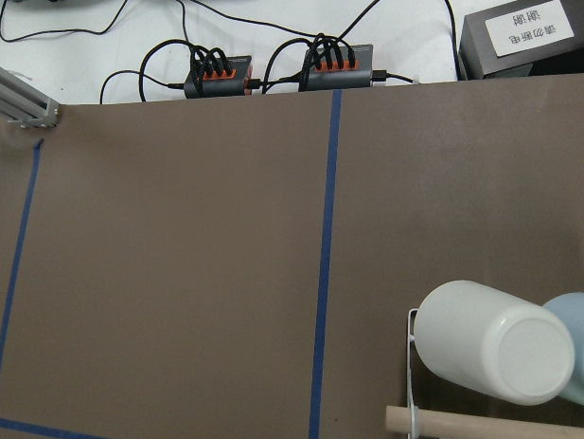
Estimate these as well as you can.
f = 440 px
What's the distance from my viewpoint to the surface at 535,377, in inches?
9.7 in, roughly.
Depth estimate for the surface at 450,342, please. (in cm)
I'd estimate 28.1 cm.
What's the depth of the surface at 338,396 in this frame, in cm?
Around 41.8 cm.
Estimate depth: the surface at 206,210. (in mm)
499 mm, roughly.
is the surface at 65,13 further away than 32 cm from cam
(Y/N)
Y.
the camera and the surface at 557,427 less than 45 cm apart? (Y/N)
Y.
